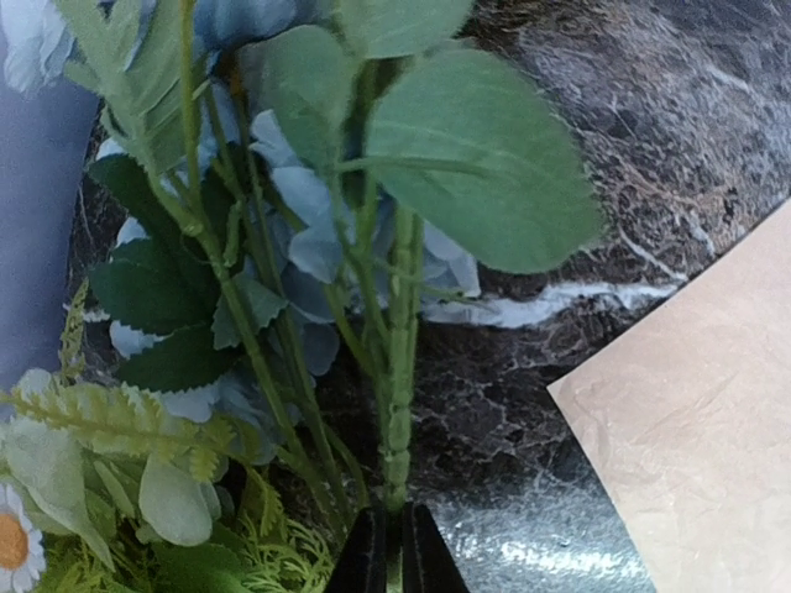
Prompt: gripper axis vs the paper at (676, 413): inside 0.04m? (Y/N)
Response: N

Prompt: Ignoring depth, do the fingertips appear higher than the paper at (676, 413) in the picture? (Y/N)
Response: N

